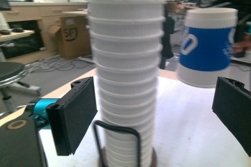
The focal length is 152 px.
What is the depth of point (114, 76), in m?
0.160
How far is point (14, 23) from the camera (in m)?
2.038
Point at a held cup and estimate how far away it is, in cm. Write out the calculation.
Position in the image: (206, 49)
Edges: (182, 43), (231, 50)
Size in pixels = sqrt((231 - 182)**2 + (50 - 43)**2) = 49 px
Physical size ~ 6.1 cm
Depth = focal length * physical size / size in pixels = 152 * 6.1 / 49 = 18.9 cm
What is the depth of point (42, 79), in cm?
187.0
